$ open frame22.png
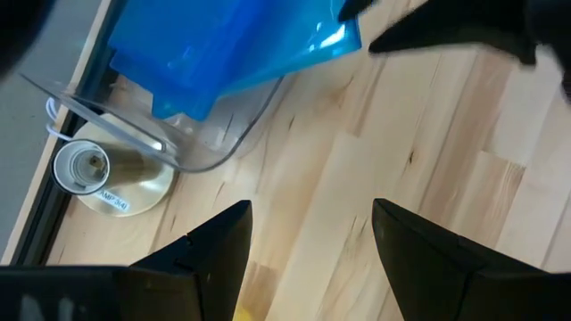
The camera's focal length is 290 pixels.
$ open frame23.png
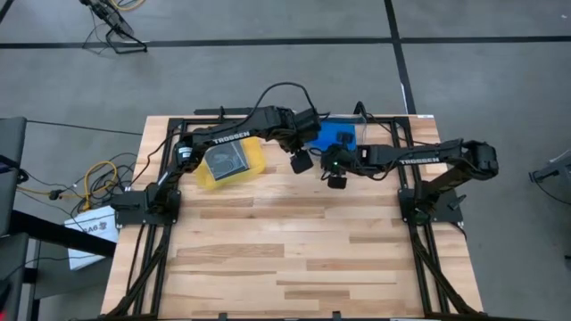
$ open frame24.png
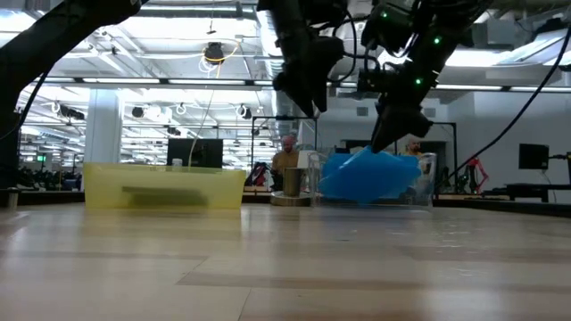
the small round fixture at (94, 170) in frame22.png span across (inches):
3.6
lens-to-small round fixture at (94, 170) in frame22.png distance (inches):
8.4
